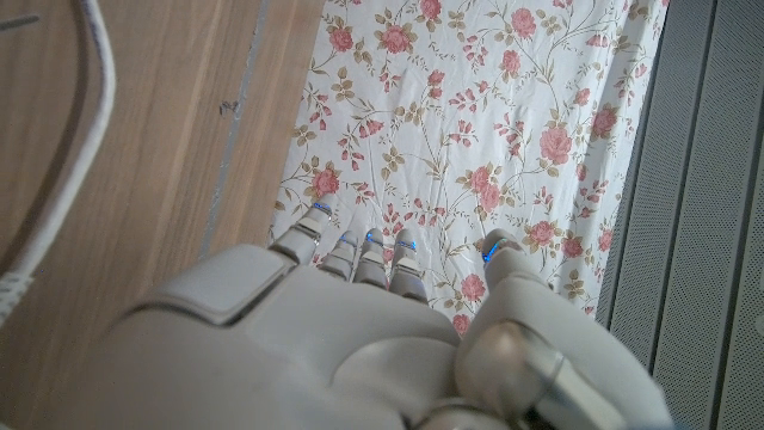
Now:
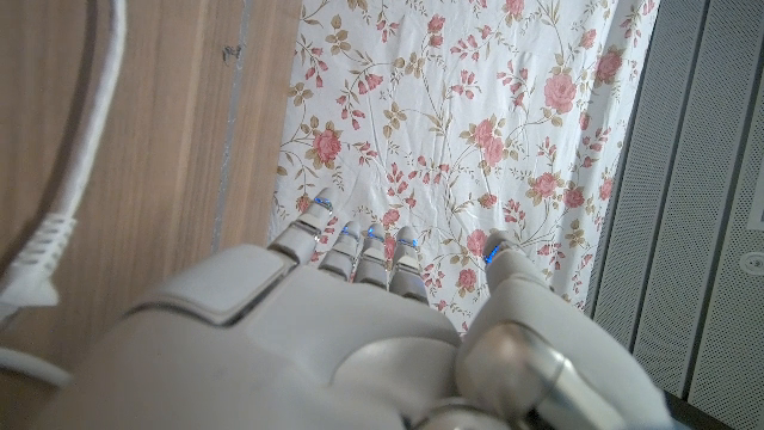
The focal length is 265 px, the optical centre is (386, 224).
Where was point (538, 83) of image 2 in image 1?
[535, 134]
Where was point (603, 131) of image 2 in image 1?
[600, 183]
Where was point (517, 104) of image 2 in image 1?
[513, 154]
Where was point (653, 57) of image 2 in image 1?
[651, 117]
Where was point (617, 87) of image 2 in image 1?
[613, 142]
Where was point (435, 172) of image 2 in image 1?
[430, 215]
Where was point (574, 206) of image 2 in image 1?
[573, 255]
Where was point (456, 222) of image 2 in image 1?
[451, 266]
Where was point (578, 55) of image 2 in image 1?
[573, 111]
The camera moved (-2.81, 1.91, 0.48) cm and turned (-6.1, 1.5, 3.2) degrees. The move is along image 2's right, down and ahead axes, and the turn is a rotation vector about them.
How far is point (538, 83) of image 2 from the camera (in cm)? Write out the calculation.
Same point in image 1: (535, 134)
Lens distortion: small, but non-square pixels can throw off triangulation
Estimated depth ≈ 62.9 cm
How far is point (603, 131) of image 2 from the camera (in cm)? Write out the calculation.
Same point in image 1: (600, 183)
Lens distortion: small, but non-square pixels can throw off triangulation
Estimated depth ≈ 67.8 cm
